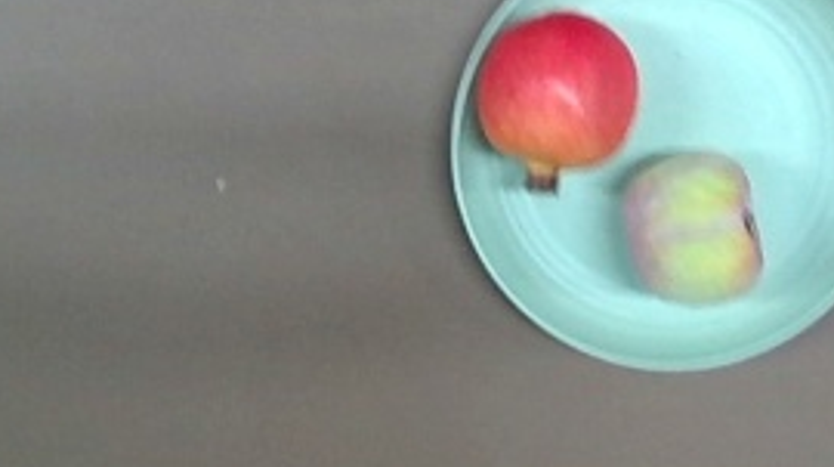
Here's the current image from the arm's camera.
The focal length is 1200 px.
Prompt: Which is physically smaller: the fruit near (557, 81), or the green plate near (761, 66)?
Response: The fruit

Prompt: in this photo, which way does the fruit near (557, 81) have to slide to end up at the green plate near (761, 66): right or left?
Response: Right

